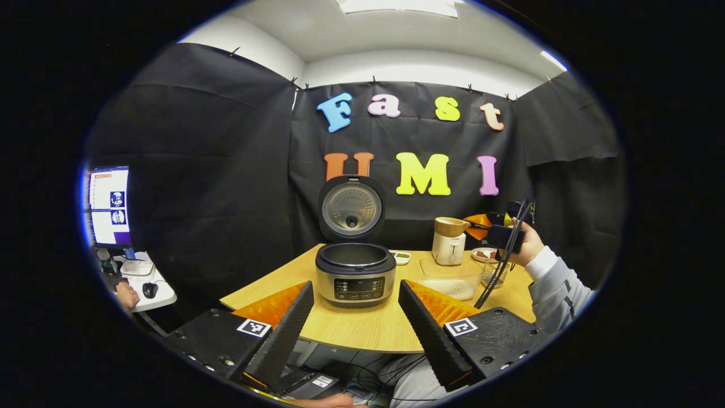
**Which sits further from the lens, the point at <439, 254> or the point at <388, 73>? Use a full sentence.**
Of the point at <388, 73> and the point at <439, 254>, the one farther from the camera is the point at <388, 73>.

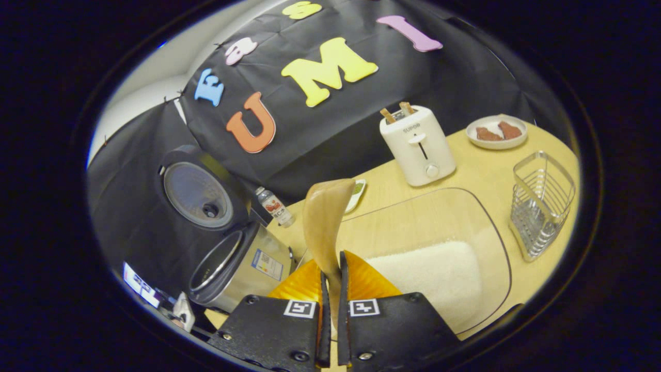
**Which sits further from the lens, the point at <338, 107> or the point at <391, 143>? Use a full sentence.**
Of the point at <391, 143> and the point at <338, 107>, the one farther from the camera is the point at <338, 107>.

